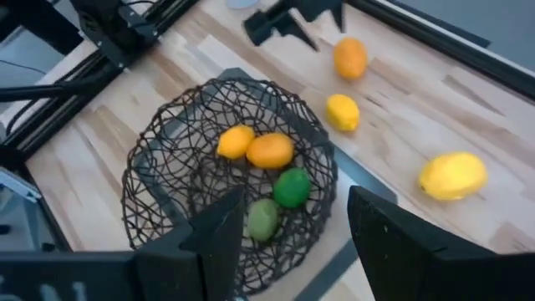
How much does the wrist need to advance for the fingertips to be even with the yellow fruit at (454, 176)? 22.6 centimetres.
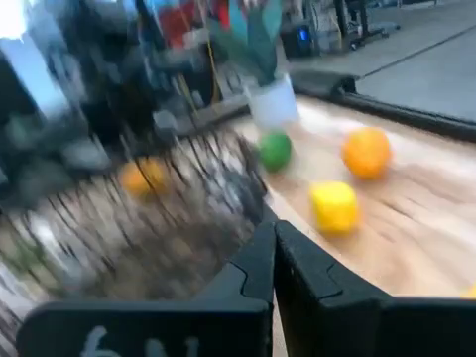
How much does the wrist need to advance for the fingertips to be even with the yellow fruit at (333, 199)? 18.9 centimetres.
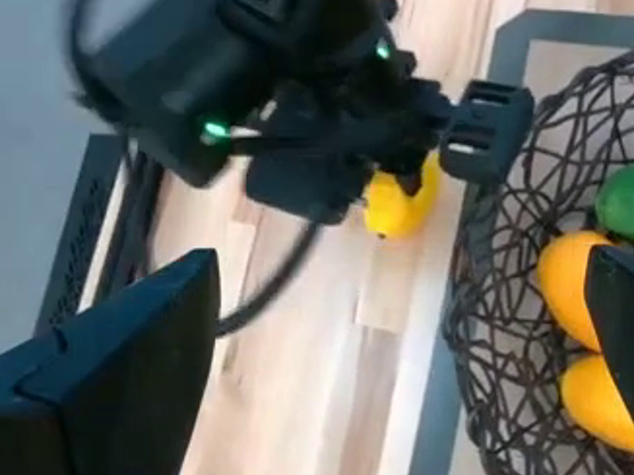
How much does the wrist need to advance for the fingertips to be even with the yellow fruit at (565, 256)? 23.5 centimetres.
